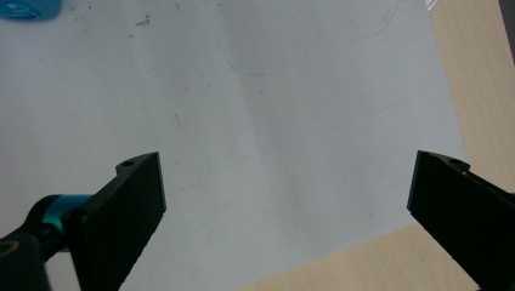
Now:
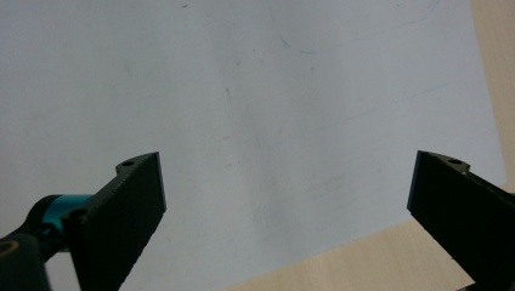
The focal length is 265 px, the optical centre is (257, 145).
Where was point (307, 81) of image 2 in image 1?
[257, 104]
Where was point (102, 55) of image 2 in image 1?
[55, 88]
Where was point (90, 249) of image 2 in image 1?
on the gripper
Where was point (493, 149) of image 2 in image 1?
hidden
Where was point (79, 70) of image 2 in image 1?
[34, 104]
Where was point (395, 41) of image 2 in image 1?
[348, 58]
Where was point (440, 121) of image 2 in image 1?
[401, 138]
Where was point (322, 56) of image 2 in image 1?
[271, 77]
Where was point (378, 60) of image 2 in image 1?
[331, 78]
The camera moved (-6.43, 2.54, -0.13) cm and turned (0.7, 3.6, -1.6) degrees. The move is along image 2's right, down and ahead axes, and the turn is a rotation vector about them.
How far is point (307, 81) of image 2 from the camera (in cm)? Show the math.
Same point in image 1: (257, 104)
Lens distortion: small
Corrected for the turn = (257, 104) rotated by (-0.7, -3.6, 1.6) degrees = (241, 107)
Disparity in x = 241 - 307 = -66 px
Pixels from centre = 241 - 257 = -16 px
Depth = (focal length * move right - pixels from centre * move ahead) / disparity = (265 * (-6.43) - (-16) * (-0.13)) / (-66) = (-1703.95 - 2.08) / (-66) = -1706.03 / (-66) = 25.8 cm
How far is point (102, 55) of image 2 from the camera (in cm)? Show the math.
Same point in image 1: (55, 88)
Lens distortion: small
Corrected for the turn = (55, 88) rotated by (-0.7, -3.6, 1.6) degrees = (30, 82)
Disparity in x = 30 - 102 = -72 px
Pixels from centre = 30 - 257 = -227 px
Depth = (focal length * move right - pixels from centre * move ahead) / disparity = (265 * (-6.43) - (-227) * (-0.13)) / (-72) = (-1703.95 - 29.51) / (-72) = -1733.46 / (-72) = 24.1 cm
